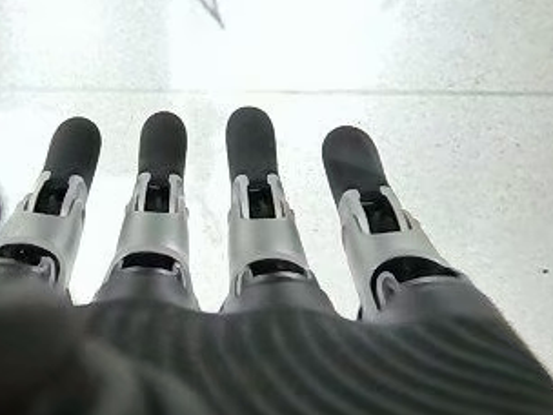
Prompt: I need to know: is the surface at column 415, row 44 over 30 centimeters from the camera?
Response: Yes.

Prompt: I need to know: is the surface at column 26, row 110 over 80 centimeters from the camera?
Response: No.

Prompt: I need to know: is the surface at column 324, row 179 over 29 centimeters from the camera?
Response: Yes.

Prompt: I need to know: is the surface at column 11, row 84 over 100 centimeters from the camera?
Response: No.

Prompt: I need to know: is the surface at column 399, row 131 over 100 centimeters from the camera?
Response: No.

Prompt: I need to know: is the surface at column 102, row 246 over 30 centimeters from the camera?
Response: Yes.

